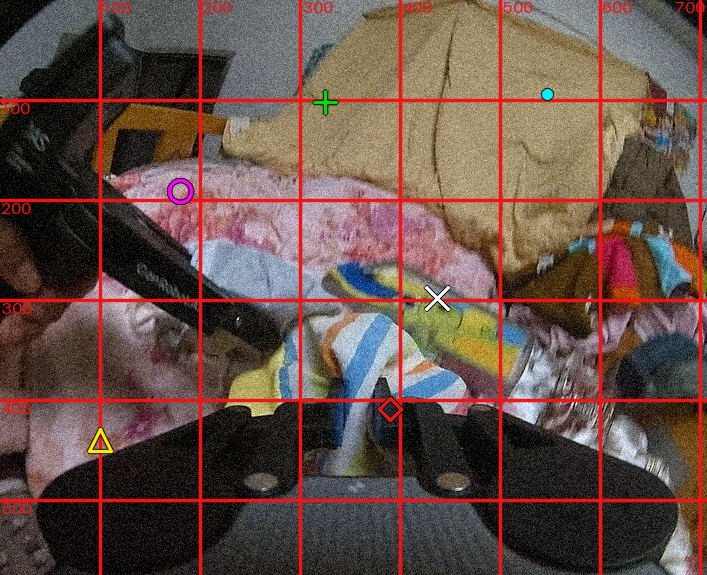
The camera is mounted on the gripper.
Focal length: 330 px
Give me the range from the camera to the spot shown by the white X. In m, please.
0.677
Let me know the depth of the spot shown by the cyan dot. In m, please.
0.895
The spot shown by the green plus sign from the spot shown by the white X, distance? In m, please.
0.902
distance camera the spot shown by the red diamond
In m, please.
0.101
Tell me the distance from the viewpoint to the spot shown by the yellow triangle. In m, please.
0.167
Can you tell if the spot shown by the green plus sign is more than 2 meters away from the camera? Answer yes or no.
No
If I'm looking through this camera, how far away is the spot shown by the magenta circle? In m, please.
0.448
